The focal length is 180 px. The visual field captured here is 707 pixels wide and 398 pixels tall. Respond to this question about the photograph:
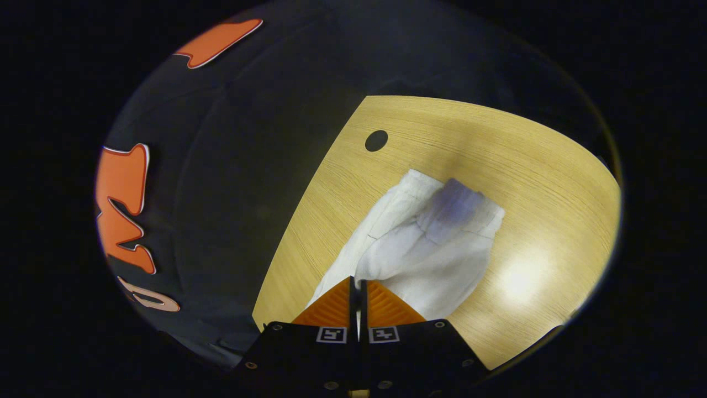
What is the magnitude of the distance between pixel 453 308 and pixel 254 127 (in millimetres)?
457

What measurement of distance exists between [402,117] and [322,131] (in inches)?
7.51

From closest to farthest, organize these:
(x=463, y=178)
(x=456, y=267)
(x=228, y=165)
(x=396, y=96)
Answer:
(x=456, y=267) → (x=463, y=178) → (x=228, y=165) → (x=396, y=96)

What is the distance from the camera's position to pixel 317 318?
0.08 meters

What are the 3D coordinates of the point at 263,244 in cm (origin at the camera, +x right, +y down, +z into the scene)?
(-25.1, 12.9, 43.0)

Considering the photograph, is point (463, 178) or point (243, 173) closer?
point (463, 178)

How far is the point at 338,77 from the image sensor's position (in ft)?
1.04

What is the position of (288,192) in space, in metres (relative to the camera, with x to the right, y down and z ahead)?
(-0.163, -0.030, 0.415)

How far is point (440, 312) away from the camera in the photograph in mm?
151

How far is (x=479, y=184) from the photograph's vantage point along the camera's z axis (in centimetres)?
19.0

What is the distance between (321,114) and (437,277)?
1.366 feet

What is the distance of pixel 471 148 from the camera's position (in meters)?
0.21

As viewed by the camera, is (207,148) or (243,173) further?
(243,173)

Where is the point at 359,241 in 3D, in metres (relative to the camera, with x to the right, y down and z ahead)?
(0.007, 0.070, 0.277)

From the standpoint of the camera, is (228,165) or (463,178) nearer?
(463,178)

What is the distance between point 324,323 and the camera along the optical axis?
7.4 cm

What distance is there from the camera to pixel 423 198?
0.743 feet

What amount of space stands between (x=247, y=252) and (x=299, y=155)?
1.070 ft

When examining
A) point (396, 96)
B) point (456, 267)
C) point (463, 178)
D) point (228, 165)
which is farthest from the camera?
point (396, 96)

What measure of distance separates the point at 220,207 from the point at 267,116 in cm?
23.5

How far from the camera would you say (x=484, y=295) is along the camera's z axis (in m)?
0.14

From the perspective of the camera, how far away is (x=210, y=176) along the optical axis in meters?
0.26

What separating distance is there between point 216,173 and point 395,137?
0.36 meters
